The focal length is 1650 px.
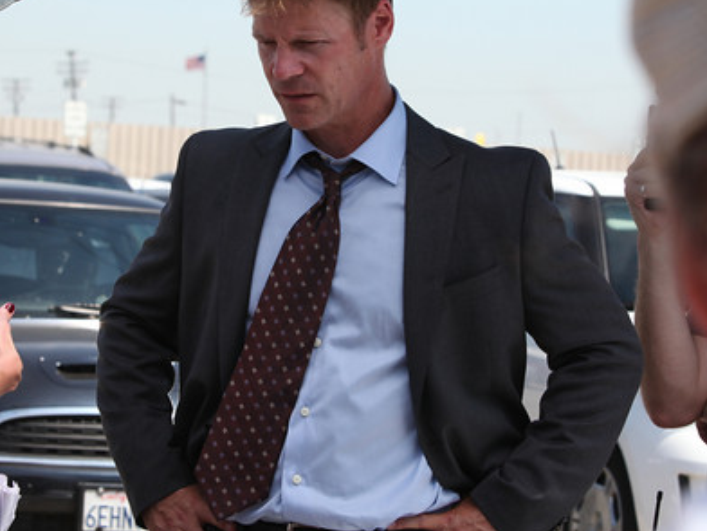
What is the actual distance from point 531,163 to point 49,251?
5384 mm

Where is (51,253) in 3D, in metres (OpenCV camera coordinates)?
(-1.56, -0.06, 8.43)

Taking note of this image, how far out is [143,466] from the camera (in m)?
3.42

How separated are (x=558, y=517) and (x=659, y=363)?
1.40 feet

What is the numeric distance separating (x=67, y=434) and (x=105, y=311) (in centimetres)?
352

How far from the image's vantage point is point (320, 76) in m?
3.35

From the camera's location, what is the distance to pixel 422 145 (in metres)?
3.41

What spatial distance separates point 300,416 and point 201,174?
0.62 metres

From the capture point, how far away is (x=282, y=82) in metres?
3.35

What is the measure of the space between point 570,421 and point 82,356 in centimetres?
427

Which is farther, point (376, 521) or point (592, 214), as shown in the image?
point (592, 214)

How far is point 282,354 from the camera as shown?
3.24 m

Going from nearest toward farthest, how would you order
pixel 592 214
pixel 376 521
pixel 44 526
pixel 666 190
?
pixel 666 190 < pixel 376 521 < pixel 44 526 < pixel 592 214

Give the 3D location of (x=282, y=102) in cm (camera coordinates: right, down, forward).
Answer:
(-15, -33, 337)

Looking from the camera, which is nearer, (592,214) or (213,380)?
(213,380)

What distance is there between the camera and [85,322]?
7.75 meters

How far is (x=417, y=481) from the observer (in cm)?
324

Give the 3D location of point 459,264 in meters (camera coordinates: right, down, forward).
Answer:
(0.21, 0.00, 3.29)

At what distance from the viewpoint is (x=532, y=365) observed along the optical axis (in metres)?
8.40

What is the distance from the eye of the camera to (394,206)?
11.0ft

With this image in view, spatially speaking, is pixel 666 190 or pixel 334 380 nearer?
pixel 666 190

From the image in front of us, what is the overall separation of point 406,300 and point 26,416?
4.17m

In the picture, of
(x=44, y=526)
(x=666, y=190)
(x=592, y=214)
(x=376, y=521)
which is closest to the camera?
(x=666, y=190)
